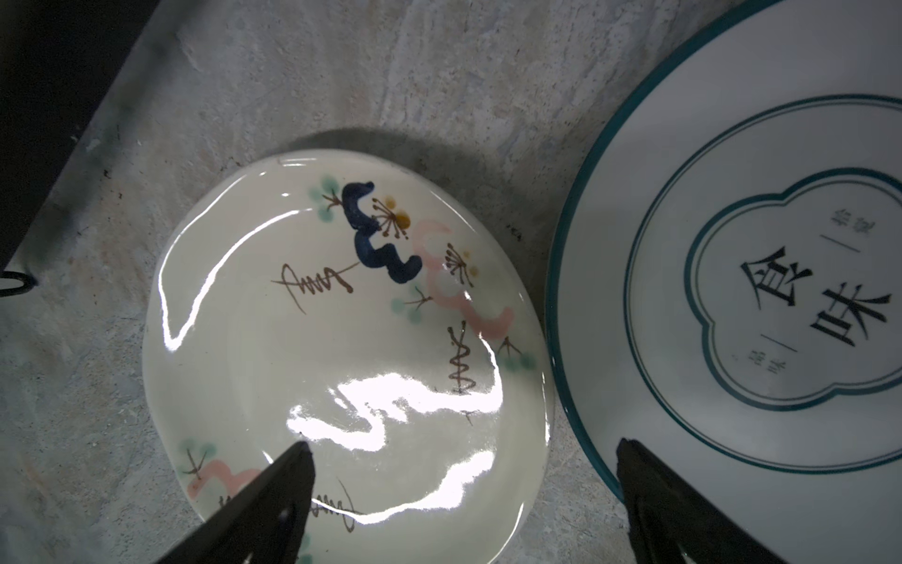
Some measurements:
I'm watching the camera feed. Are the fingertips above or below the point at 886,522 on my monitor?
The fingertips appear above the point at 886,522 in the camera image.
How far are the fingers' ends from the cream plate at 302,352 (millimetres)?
Roughly 111 mm.
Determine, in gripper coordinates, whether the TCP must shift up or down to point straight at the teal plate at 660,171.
Move the gripper up.
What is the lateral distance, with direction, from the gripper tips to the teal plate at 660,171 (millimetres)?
79 mm to the right or so.
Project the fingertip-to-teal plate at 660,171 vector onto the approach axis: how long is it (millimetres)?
About 67 mm, forward only.
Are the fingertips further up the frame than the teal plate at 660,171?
No.
